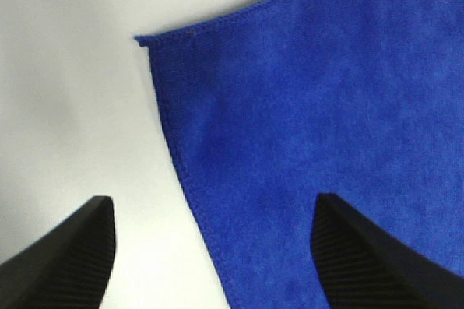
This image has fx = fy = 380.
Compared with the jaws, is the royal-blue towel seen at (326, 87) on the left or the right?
right
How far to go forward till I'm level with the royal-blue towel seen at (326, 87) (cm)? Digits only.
10.0
